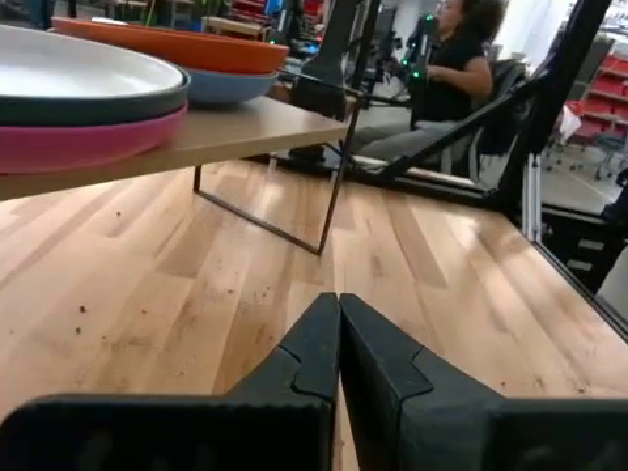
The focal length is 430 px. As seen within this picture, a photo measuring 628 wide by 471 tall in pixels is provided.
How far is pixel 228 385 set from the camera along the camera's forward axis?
0.289 meters

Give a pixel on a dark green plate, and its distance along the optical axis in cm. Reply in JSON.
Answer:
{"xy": [79, 97], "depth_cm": 15.8}

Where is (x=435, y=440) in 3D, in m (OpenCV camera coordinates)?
(0.014, 0.024, 0.049)

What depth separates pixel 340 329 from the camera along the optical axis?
0.273 feet

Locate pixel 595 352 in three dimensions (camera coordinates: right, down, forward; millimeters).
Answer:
(280, 117, 423)

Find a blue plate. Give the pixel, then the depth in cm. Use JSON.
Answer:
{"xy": [225, 87], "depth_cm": 33.4}

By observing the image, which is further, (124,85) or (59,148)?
(124,85)

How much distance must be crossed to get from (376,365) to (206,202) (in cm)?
50.5

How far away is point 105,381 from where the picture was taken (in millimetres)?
269

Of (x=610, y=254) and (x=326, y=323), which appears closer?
(x=326, y=323)

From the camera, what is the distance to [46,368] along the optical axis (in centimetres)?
26.7

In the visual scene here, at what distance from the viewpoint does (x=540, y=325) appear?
0.447 m

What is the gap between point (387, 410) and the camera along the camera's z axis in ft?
0.213

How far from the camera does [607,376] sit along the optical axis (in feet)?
1.283

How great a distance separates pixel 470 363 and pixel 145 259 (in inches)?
12.24

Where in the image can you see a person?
(445, 59)

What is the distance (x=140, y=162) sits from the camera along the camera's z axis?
228 millimetres

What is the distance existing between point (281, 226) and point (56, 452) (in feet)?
1.612

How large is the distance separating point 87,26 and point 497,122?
2.014 ft

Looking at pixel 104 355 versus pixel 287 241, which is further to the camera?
pixel 287 241
